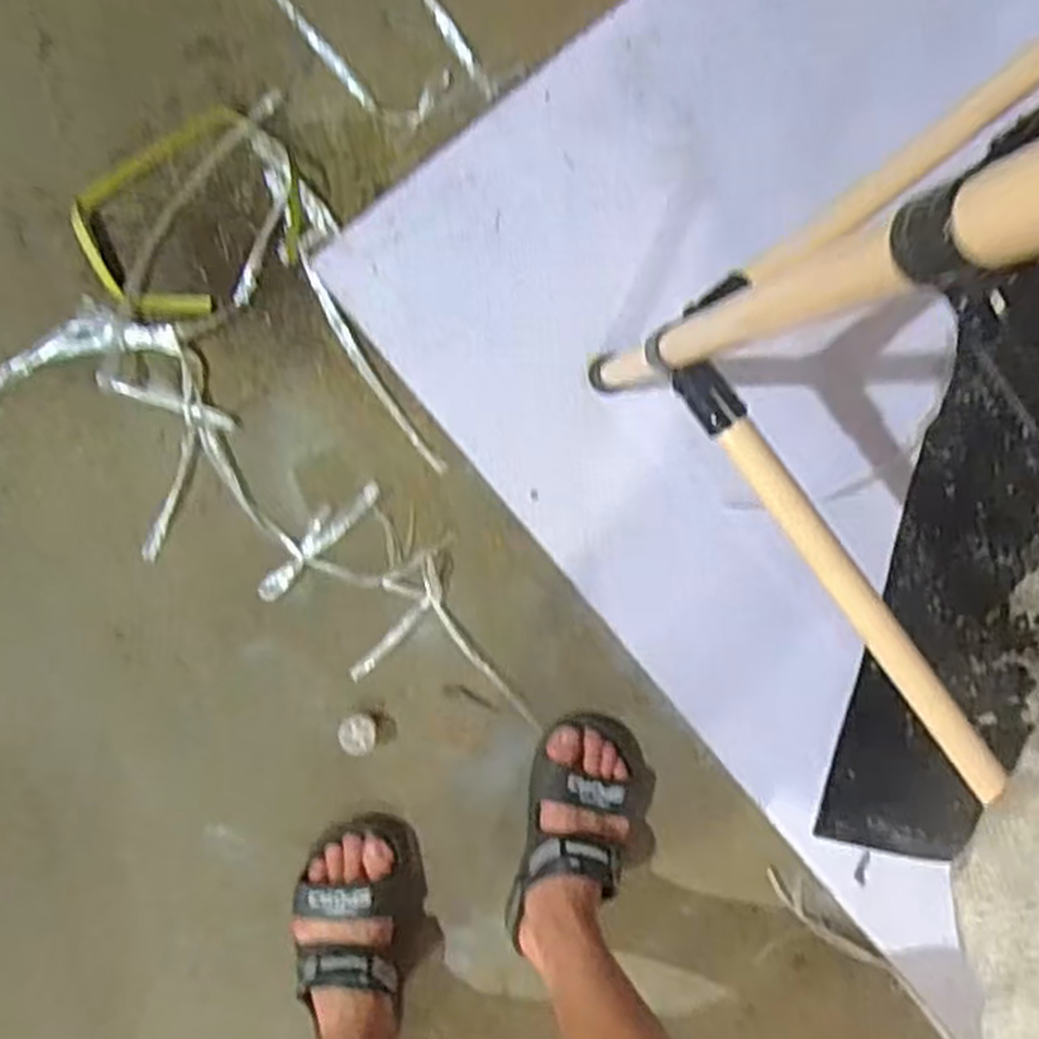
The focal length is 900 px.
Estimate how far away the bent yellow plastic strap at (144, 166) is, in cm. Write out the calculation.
Edge pixels: (222, 106), (120, 301)
Real span: about 19.9 cm
Span in pixels = sqrt((222 - 120)^2 + (301 - 106)^2) = 220 px
Depth = focal length * real span / span in pixels = 900 * 19.9 / 220 = 81.4 cm
